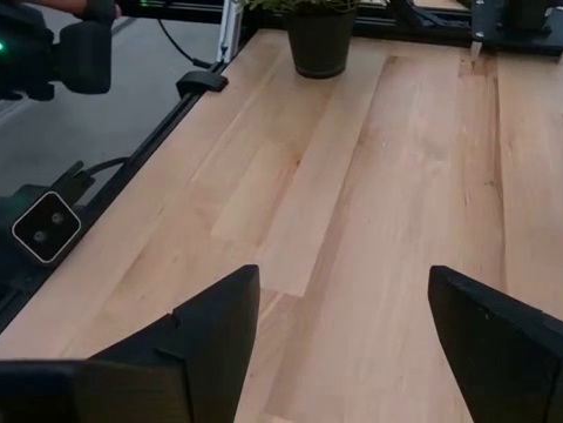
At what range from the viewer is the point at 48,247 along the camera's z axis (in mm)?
300

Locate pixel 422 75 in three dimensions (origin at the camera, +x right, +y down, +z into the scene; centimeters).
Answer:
(17.6, -16.8, 45.8)

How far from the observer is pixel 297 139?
15.57 inches

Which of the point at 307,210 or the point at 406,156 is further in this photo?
the point at 406,156

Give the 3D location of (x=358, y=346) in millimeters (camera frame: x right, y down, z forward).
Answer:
(51, 88, 246)

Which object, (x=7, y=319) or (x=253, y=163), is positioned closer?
(x=7, y=319)

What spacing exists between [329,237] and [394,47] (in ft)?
1.121

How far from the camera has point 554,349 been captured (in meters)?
0.057

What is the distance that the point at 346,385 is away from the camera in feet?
0.755

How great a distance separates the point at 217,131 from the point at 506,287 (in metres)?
0.314

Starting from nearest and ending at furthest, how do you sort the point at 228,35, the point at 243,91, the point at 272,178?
1. the point at 272,178
2. the point at 243,91
3. the point at 228,35

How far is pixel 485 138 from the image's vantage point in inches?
14.55

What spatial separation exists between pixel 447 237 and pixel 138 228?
0.256 metres

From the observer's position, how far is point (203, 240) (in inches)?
12.52

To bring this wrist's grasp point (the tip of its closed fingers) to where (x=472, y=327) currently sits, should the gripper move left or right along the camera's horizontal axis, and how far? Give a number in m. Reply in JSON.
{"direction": "right", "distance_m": 0.022}

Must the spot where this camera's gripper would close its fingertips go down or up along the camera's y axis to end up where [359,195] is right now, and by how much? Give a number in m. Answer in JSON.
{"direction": "up", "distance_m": 0.033}

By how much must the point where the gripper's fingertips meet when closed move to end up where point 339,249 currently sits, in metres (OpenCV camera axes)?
(0.027, 0.011, 0.190)

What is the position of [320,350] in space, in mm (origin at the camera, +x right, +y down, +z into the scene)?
(26, 91, 246)

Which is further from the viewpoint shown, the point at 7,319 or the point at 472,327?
the point at 7,319

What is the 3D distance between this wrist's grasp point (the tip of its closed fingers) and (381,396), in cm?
15.4

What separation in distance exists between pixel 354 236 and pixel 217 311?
239 millimetres

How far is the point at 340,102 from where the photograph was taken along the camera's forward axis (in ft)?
1.421

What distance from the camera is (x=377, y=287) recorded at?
272mm

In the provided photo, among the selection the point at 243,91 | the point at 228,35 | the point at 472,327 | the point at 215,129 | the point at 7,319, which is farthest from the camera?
the point at 228,35

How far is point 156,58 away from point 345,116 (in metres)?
0.343

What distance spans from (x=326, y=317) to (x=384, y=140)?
203 mm

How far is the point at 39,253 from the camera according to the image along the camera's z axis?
29.4 centimetres
